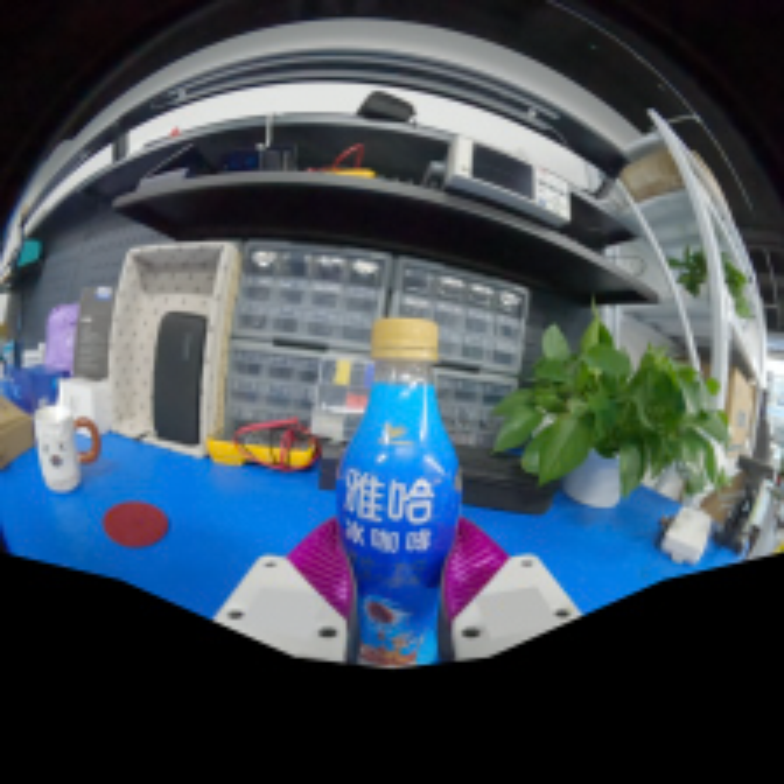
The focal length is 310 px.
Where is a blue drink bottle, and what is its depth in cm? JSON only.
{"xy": [397, 481], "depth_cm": 9.7}
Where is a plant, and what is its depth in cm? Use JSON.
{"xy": [593, 411], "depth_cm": 33.3}
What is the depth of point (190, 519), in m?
0.264
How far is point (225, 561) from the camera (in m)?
0.224
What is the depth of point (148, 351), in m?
0.456
